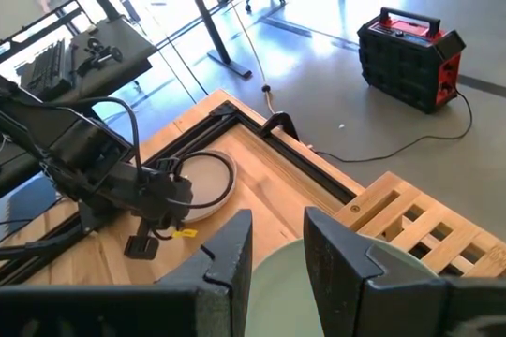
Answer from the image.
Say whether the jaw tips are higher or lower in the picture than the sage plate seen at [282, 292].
higher

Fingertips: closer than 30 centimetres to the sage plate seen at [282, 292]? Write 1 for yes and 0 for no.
1

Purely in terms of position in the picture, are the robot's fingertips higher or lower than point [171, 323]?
higher

